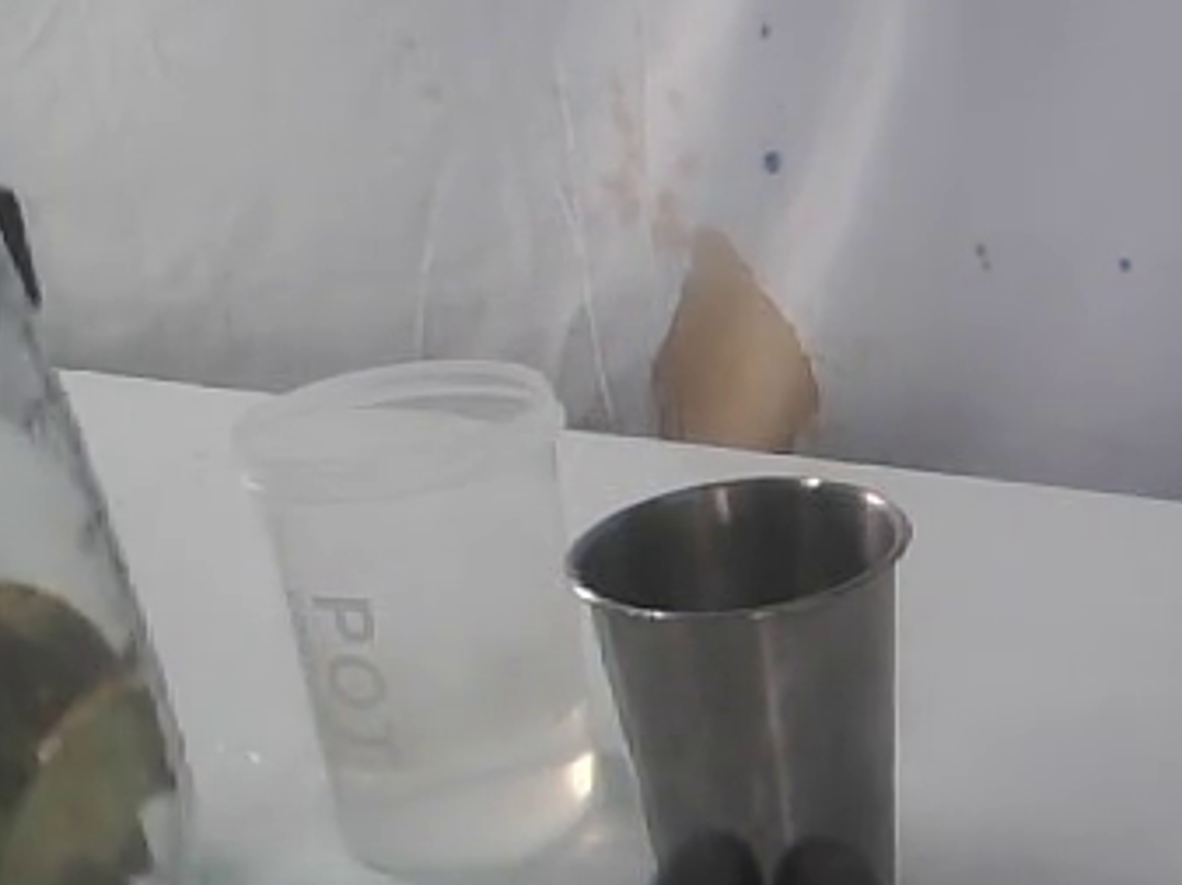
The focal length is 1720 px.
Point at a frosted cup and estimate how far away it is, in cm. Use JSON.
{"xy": [407, 480], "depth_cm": 49.2}
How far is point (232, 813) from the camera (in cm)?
59.4
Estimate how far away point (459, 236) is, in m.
1.02
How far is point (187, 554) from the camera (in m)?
0.85
